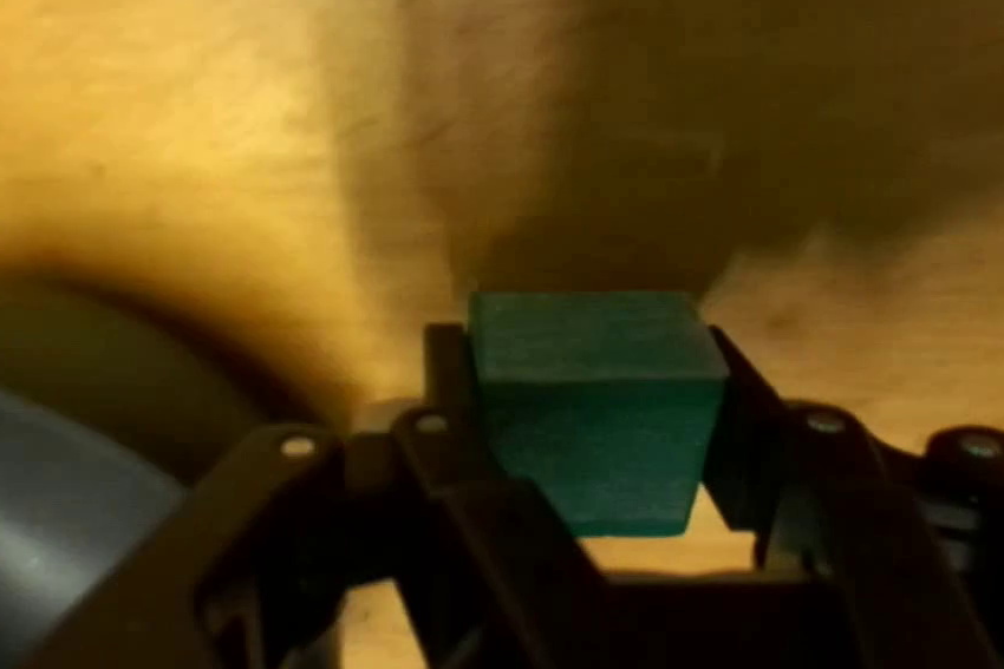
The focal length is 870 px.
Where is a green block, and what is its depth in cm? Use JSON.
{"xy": [604, 421], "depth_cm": 14.4}
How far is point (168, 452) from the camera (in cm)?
16.3
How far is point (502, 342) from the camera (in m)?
0.15
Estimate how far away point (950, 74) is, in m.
0.16
